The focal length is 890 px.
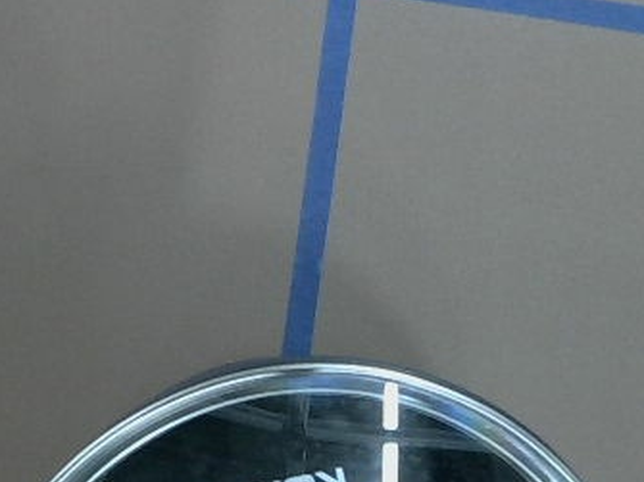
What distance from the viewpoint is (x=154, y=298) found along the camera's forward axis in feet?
0.995

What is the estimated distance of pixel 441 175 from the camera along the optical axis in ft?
1.046

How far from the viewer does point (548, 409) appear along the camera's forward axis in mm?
320

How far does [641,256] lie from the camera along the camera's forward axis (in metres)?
0.327

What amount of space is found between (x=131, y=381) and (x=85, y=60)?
111mm

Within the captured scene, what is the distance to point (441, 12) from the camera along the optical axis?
0.321 m

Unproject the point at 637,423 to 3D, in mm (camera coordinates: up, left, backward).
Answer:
(-65, -112, -324)

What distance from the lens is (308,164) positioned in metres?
0.313

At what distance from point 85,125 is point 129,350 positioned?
0.079 metres

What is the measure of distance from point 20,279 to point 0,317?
1.4 centimetres

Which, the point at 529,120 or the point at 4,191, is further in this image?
the point at 529,120

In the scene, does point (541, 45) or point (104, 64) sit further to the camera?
point (541, 45)

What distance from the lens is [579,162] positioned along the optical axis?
326 millimetres

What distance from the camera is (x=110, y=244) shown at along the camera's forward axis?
302 mm

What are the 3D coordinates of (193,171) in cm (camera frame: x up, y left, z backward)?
(2.4, 4.5, -30.7)

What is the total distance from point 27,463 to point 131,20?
0.512 feet

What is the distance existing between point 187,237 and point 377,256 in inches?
2.63

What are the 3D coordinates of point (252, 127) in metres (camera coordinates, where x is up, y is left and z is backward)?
(0.039, 0.024, -0.310)

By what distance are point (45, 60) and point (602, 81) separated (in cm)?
19.7

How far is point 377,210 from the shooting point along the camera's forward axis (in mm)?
315

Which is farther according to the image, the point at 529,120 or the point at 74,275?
the point at 529,120
